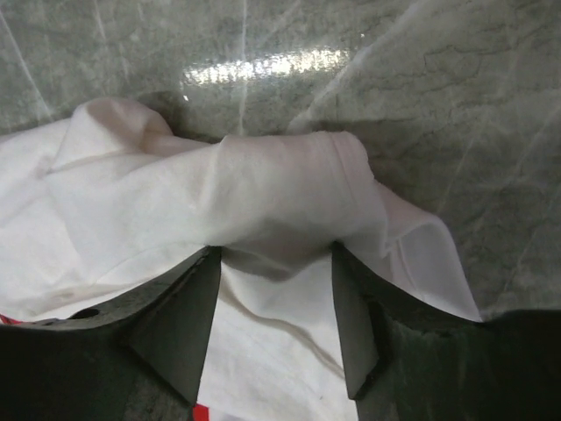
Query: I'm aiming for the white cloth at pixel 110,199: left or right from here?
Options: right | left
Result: left
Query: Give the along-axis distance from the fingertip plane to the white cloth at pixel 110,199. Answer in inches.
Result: 0.6in
